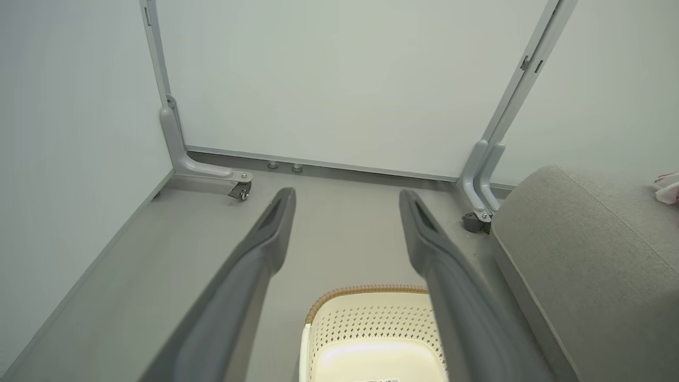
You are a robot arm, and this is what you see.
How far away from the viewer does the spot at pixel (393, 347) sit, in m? The z-distance from the camera to the spot at pixel (393, 347) is 0.503 m.
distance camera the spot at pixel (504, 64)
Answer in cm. The spot at pixel (504, 64) lies at roughly 70.1 cm from the camera.
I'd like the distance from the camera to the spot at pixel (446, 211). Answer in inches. From where the picture was taken, the spot at pixel (446, 211) is about 34.6 in away.
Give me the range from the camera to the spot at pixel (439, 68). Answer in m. Looking through the camera, the spot at pixel (439, 68) is about 0.701 m away.
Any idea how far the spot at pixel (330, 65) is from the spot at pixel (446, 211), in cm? The distance of the spot at pixel (330, 65) from the spot at pixel (446, 211) is about 59.2 cm.
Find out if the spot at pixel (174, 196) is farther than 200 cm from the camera nope
